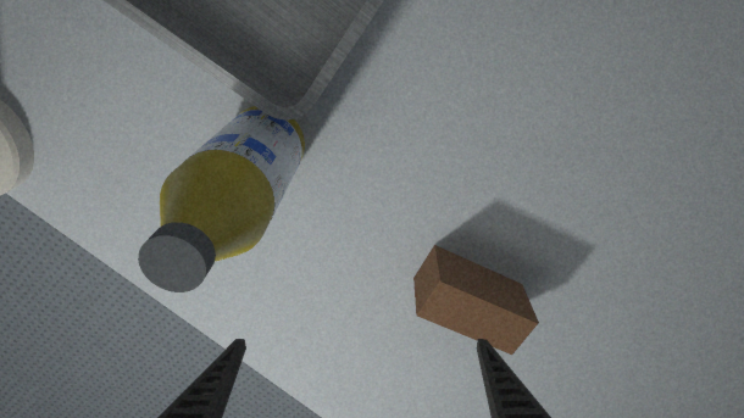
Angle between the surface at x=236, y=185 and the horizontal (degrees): 66
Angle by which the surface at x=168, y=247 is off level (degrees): 0
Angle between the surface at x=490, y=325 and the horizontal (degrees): 0
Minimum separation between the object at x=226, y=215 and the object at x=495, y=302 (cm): 13.5
